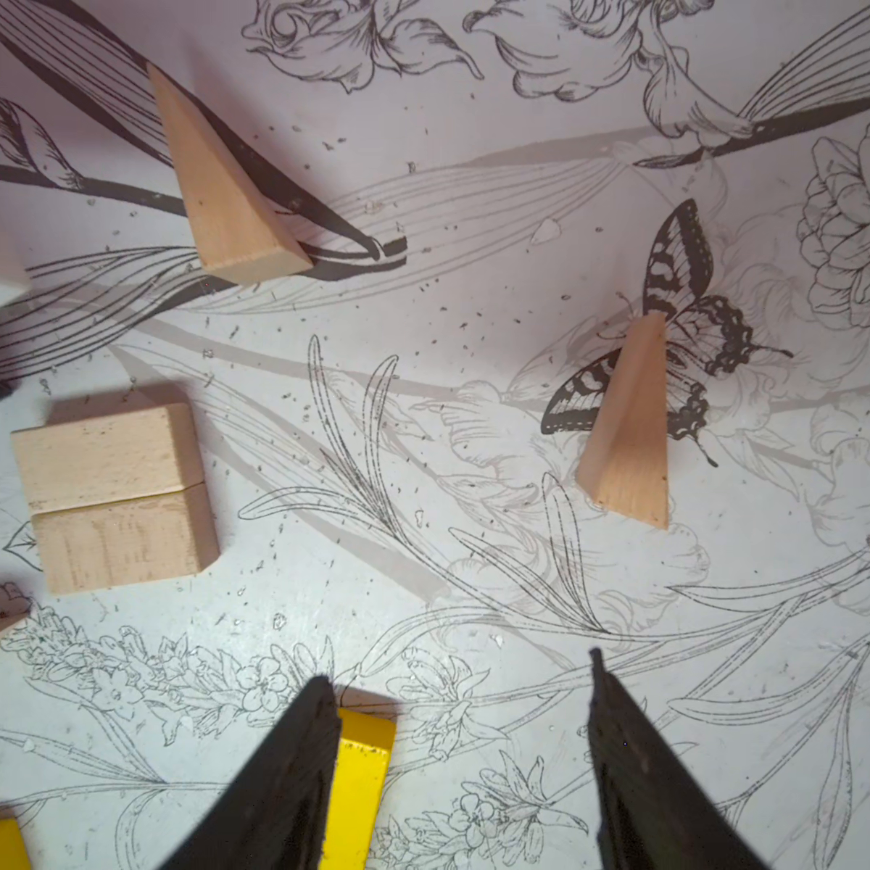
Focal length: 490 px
Which side of the small tan block at (x=141, y=539) is the midpoint between the yellow wooden bar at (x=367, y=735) and the small tan block at (x=141, y=539), left or right? right
Which direction should a lid resting on the small tan block at (x=141, y=539) be shifted in the image to cover the printed butterfly instead, left or right? right
Printing this photo line by line beginning at the top, would the yellow wooden bar start printing later than the printed butterfly? yes
To start with the leftmost of the two items in the image, which should the arm pick up, the printed butterfly or the yellow wooden bar? the yellow wooden bar
If the photo is cropped starting at the upper edge, would the yellow wooden bar be removed before the small tan block at (x=141, y=539)? no
